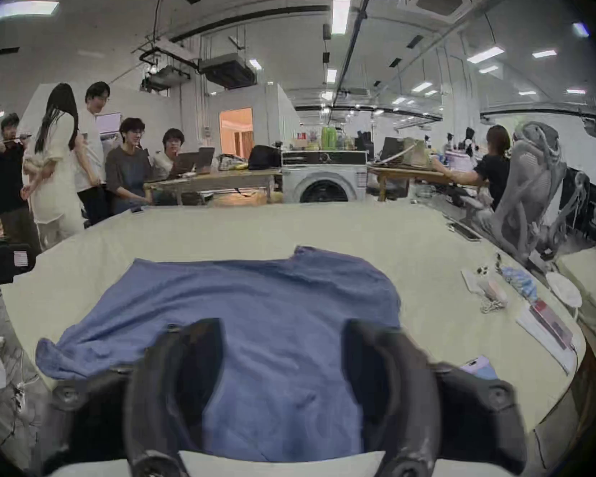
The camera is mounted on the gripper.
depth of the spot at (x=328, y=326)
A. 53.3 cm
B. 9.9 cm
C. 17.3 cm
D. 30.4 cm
D. 30.4 cm
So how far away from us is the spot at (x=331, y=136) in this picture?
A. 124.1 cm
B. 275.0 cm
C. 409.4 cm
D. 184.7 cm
A. 124.1 cm
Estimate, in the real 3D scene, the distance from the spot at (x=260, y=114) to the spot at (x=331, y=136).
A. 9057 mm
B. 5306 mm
B. 5306 mm
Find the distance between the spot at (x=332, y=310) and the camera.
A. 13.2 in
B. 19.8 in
A. 13.2 in
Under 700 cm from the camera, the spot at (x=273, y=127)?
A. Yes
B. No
A. Yes
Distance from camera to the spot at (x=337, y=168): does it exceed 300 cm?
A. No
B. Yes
A. No
